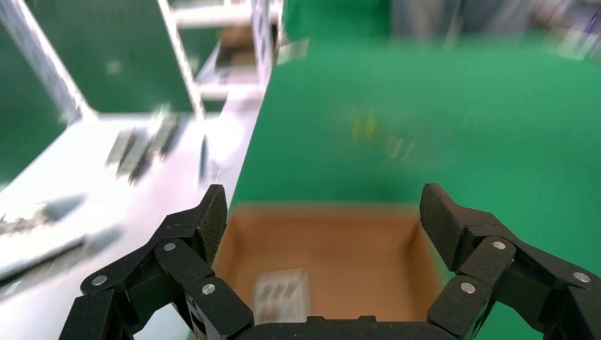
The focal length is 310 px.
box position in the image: (354, 245)
